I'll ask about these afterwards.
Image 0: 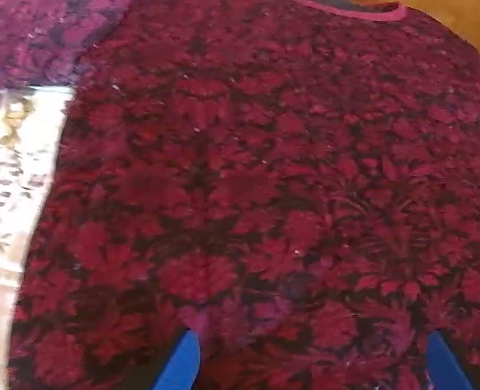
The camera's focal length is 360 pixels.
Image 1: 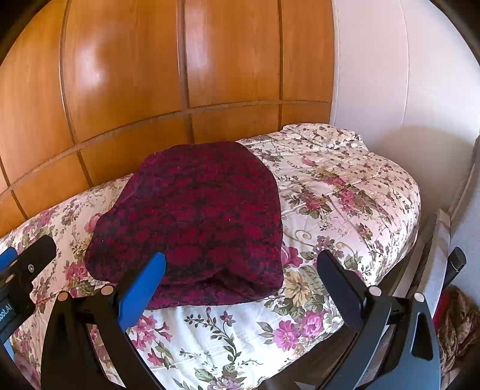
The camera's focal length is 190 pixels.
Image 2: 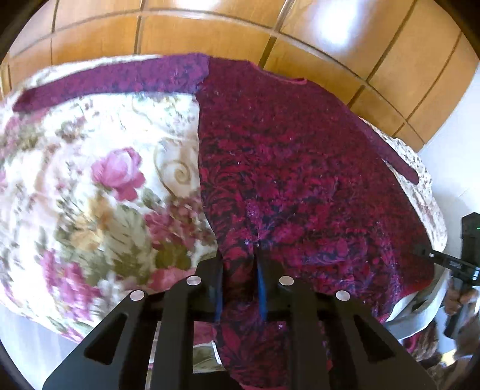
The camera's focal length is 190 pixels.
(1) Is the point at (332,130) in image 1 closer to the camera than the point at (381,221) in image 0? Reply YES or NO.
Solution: NO
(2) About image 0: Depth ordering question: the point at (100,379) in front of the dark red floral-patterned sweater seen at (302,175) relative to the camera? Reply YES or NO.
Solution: YES
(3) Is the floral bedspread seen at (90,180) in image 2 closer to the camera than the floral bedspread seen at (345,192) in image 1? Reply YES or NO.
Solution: YES
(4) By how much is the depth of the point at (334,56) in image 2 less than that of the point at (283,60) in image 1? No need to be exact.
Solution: 161 mm
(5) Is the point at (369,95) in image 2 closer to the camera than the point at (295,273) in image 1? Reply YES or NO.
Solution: NO
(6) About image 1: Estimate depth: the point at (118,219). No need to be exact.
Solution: 172 mm
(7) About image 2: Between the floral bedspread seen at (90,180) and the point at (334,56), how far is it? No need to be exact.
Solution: 695 mm
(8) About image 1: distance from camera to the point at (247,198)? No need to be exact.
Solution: 196 mm
